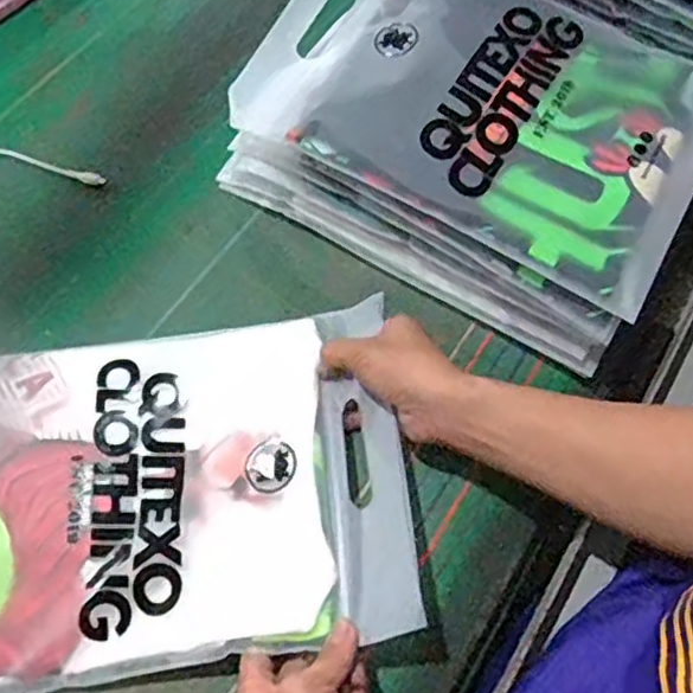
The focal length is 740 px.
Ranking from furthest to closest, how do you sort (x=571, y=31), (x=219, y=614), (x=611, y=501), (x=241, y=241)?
1. (x=241, y=241)
2. (x=571, y=31)
3. (x=219, y=614)
4. (x=611, y=501)

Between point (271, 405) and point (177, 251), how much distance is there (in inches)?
7.22

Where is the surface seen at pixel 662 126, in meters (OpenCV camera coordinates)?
(0.243, -0.170, 0.539)

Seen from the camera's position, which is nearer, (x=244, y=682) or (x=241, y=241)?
(x=244, y=682)

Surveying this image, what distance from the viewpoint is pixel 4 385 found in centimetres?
59.4

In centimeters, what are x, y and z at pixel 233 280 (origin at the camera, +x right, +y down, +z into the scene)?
(-9.6, -5.9, 64.6)

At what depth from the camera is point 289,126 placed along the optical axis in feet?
1.856

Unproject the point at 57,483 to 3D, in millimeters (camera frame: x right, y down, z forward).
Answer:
(-206, 97, 561)

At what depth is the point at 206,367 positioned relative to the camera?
584 millimetres

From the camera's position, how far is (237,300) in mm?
640

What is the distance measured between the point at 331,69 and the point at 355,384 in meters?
0.253

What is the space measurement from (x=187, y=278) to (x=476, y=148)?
27.3 cm

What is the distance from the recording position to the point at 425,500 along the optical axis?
0.562 m

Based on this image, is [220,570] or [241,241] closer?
[220,570]

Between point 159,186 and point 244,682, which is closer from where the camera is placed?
point 244,682

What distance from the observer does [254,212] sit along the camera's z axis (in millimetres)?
652

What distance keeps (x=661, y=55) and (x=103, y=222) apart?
0.501m

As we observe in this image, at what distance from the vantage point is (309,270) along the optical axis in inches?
25.11

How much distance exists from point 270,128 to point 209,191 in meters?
0.122

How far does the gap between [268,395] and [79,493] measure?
0.485 feet

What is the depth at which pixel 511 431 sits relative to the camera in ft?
1.555

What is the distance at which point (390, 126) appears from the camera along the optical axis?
55.0cm

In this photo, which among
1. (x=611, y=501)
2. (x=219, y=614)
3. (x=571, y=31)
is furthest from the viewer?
(x=571, y=31)
